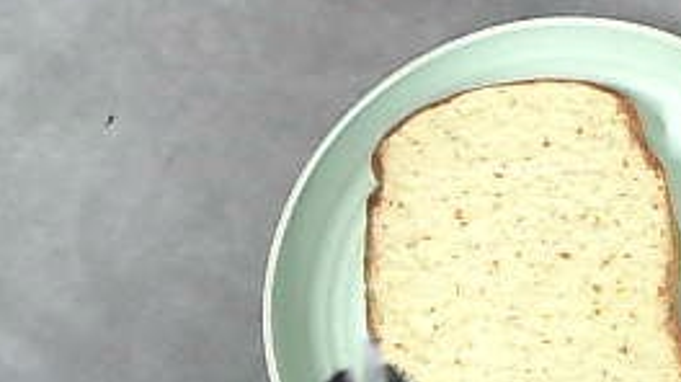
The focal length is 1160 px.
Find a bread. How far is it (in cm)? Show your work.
Position in the image: (522, 241)
Edge pixels: (370, 319), (677, 250)
Size in the image = sqrt((677 - 370)**2 + (319 - 250)**2) = 315 px
Real size ~ 11.0 cm
Distance = focal length * real size / size in the image = 1160 * 11.0 / 315 = 40.5 cm
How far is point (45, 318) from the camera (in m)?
0.504
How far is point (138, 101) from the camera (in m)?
0.536
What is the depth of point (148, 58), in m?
0.545
